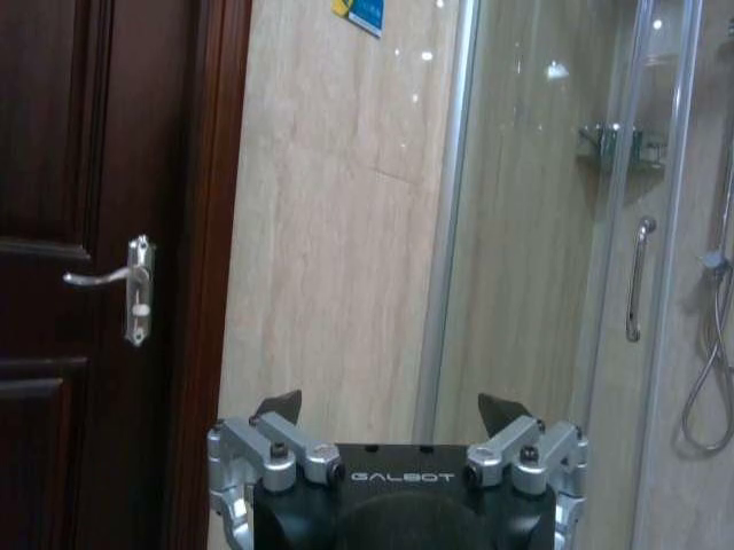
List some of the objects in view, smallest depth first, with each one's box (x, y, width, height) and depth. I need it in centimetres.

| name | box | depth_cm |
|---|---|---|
| dark brown wooden door | [0, 0, 198, 549] | 60.5 |
| glass shower door | [578, 0, 115, 550] | 63.4 |

